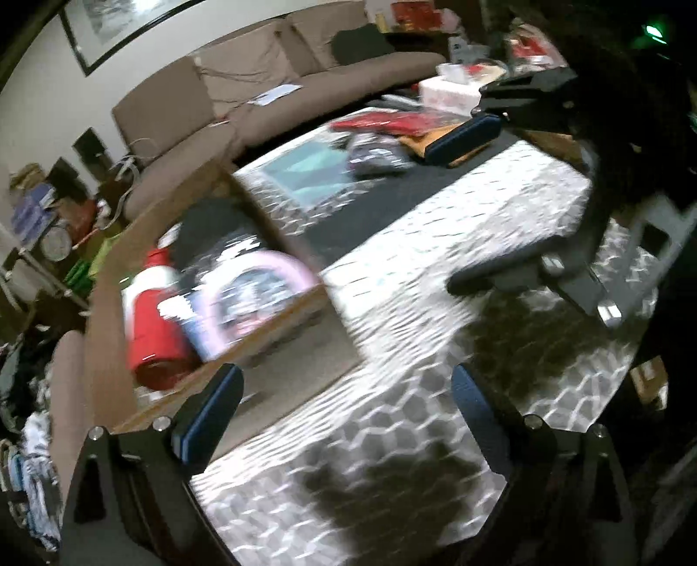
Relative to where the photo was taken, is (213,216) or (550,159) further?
(550,159)

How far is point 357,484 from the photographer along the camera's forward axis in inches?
8.28

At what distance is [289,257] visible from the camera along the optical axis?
0.759 ft

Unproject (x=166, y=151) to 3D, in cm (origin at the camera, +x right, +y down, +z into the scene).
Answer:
(-102.1, -79.8, 111.4)

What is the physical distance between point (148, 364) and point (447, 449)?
0.29 m

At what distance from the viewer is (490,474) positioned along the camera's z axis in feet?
0.60

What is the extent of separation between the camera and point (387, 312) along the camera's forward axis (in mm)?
304

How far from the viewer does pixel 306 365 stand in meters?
0.21

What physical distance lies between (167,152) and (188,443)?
64.67 inches

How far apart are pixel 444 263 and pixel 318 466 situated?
0.899ft

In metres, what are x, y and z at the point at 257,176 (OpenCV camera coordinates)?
(-0.204, -0.264, 0.552)

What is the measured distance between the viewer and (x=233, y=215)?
0.31 m

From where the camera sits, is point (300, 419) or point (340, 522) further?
point (300, 419)

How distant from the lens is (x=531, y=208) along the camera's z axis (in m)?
0.33

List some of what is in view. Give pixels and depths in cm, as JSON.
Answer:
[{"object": "patterned desk", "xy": [391, 269], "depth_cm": 33.4}]

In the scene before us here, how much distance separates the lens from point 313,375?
0.752 feet

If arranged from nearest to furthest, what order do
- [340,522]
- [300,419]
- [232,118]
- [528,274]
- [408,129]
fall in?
[528,274], [340,522], [300,419], [408,129], [232,118]

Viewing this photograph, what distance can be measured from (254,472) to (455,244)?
37.1 cm
